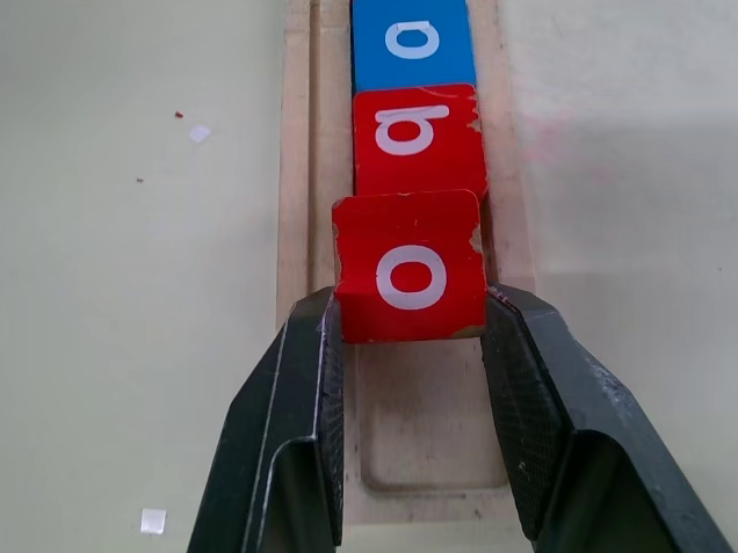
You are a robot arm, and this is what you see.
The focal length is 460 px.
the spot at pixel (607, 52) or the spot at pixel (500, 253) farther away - the spot at pixel (607, 52)
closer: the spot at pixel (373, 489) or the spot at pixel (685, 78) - the spot at pixel (373, 489)
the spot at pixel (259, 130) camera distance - 12.3cm
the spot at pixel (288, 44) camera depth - 12.6cm
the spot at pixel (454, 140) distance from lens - 11.1cm
